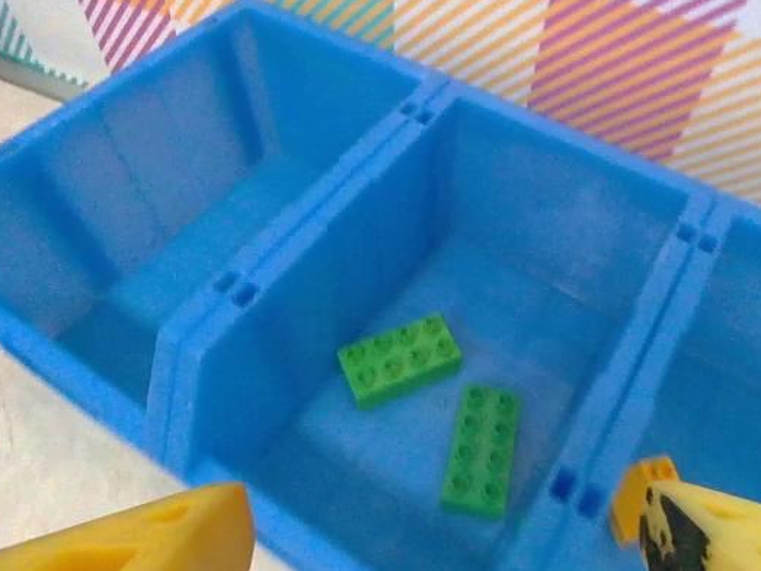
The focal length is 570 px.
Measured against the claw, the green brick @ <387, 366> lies left.
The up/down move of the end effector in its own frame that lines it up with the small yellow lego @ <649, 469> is 128 mm down.
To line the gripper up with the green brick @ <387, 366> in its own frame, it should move 30 mm left and 101 mm down.
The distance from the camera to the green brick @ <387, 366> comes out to 315 mm.
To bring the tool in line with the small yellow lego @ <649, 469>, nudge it right.
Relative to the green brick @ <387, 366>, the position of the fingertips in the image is lower.
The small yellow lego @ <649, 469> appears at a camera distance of 280 mm.
